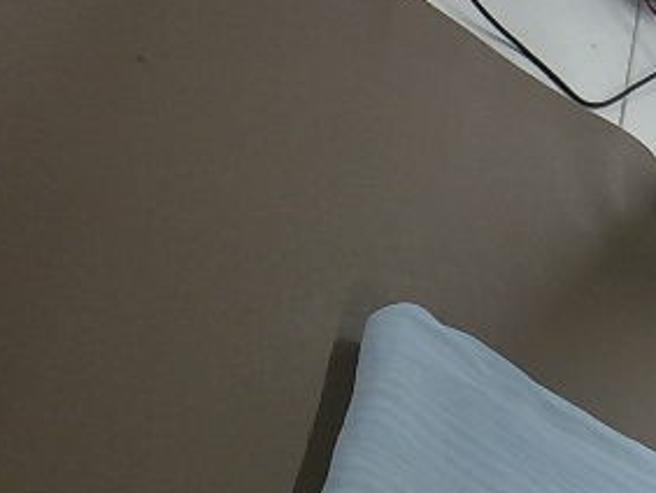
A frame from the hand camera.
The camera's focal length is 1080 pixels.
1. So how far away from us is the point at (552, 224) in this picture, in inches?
approx. 18.5 inches
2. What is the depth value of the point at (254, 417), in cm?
approx. 35.7 centimeters
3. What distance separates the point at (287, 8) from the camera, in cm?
approx. 44.8 centimeters
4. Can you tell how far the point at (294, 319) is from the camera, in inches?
approx. 15.0 inches
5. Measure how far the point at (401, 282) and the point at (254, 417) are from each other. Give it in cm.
approx. 8.8 centimeters
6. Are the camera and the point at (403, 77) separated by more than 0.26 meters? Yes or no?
yes
